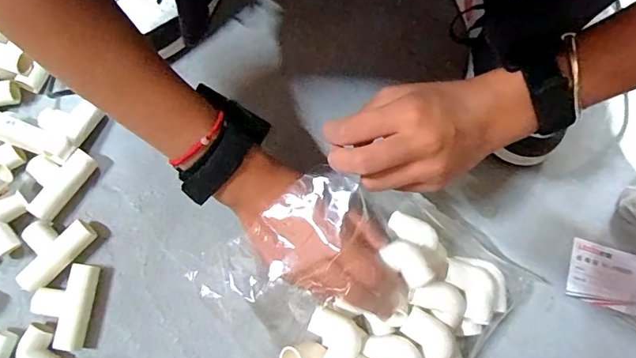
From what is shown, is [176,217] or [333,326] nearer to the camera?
[333,326]

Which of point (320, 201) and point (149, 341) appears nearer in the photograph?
point (320, 201)

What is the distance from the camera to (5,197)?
39.0 centimetres

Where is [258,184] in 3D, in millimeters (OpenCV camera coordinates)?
(-46, 4, 333)

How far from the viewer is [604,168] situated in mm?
467

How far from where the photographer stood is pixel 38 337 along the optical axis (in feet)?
1.186

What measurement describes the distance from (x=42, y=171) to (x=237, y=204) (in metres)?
0.209

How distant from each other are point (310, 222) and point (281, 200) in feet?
0.088

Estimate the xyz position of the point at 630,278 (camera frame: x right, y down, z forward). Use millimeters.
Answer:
(284, 92, 436)

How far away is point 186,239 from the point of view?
1.353 ft

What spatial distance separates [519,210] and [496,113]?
0.169 meters

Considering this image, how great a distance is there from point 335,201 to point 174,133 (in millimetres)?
123

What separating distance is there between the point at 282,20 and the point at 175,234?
0.858ft

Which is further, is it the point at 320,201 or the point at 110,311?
the point at 110,311

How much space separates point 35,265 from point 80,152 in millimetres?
111

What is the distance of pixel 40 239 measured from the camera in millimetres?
386

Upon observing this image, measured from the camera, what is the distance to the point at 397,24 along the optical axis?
1.686ft

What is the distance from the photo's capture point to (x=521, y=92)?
30.8cm

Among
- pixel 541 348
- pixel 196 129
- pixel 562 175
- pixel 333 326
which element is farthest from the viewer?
pixel 562 175

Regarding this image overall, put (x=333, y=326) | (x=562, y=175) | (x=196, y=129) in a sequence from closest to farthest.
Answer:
1. (x=196, y=129)
2. (x=333, y=326)
3. (x=562, y=175)

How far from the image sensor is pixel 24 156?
41.9 centimetres

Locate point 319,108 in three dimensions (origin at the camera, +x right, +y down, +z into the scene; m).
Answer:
(-0.001, -0.074, 0.474)

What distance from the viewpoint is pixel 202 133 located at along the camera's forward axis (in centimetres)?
31.4
